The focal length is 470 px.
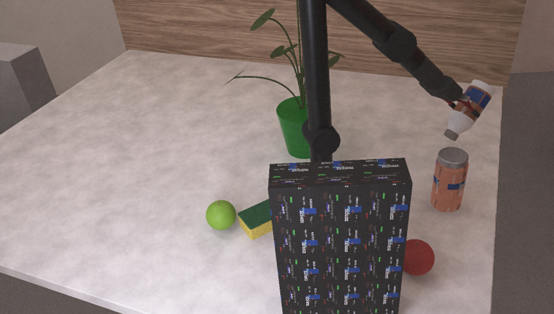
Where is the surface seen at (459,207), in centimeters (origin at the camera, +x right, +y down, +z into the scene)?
(37.6, 10.4, 97.7)

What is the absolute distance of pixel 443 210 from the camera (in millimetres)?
972

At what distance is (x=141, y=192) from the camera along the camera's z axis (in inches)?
43.86

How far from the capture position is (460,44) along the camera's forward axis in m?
1.36

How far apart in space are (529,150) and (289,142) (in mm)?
1946

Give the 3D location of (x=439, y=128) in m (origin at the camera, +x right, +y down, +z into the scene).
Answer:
(0.423, -0.074, 1.230)

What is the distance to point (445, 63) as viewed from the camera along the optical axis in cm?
140.5

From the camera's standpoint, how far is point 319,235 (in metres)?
0.68

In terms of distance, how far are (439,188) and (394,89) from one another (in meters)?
0.54

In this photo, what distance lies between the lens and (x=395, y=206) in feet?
2.11

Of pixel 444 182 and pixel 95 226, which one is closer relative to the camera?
pixel 444 182

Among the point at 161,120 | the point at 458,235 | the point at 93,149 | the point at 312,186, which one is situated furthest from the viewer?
the point at 161,120

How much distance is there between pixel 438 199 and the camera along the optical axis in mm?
963

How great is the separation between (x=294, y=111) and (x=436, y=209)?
0.39 m

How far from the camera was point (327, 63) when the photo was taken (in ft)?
2.86

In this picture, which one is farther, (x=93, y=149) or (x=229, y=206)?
(x=93, y=149)

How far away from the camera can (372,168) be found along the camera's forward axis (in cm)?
64.9

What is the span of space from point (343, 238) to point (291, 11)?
998 millimetres

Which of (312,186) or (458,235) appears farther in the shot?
(458,235)

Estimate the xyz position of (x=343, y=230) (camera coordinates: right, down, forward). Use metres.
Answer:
(0.095, 0.104, 0.672)

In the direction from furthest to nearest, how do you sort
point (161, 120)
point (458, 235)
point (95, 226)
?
point (161, 120) → point (95, 226) → point (458, 235)

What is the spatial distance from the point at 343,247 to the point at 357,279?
0.07 meters

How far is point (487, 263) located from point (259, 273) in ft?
1.37
